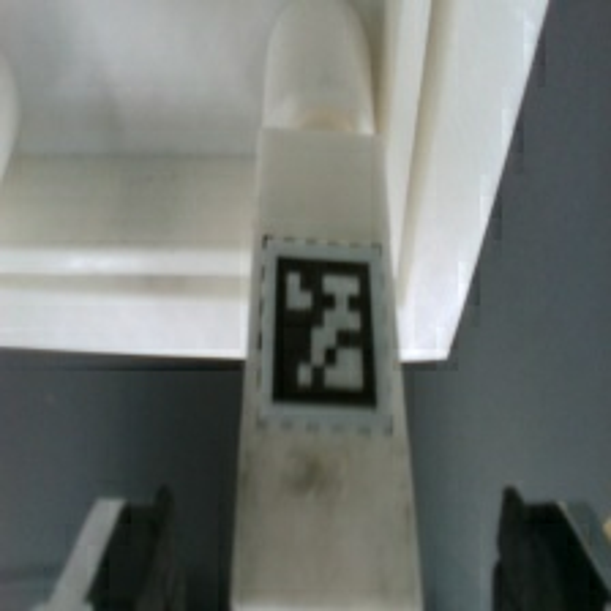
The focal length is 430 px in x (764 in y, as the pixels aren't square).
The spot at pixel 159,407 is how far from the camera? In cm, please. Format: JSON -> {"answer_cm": 23.7}
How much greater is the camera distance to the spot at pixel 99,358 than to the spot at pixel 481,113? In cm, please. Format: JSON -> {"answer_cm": 10.7}
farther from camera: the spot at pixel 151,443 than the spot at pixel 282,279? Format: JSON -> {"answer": true}
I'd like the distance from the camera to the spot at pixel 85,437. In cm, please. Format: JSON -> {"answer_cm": 25.3}
